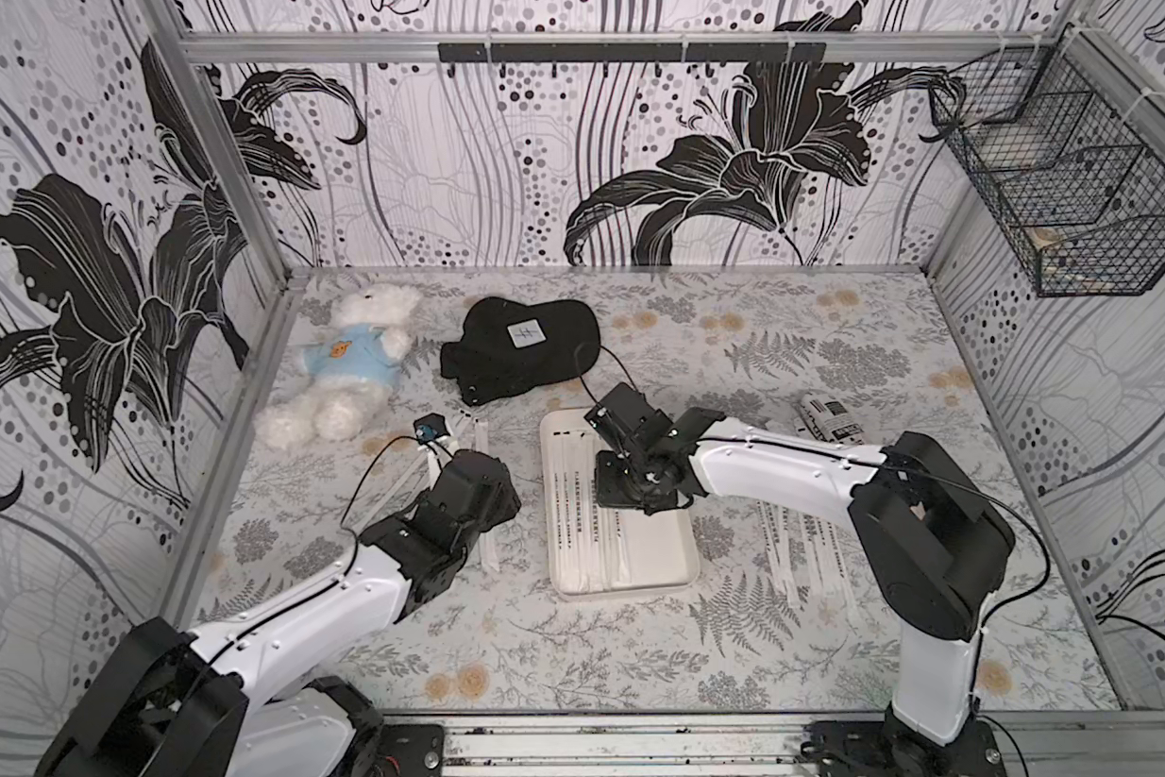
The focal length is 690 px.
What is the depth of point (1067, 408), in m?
0.956
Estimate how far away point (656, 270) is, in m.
1.274
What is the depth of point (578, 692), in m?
0.805
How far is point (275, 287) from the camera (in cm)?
127.4
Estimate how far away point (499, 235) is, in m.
1.224
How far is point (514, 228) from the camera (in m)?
1.214
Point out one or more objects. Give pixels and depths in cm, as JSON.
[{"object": "black wire basket", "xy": [1071, 165], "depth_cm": 90.6}, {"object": "black cap", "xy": [504, 347], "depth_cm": 108.7}, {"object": "white teddy bear blue shirt", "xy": [347, 386], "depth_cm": 100.2}]
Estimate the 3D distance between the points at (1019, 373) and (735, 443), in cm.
68.2
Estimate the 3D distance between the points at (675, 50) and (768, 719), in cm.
83.6
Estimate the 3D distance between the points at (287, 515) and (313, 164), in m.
0.546
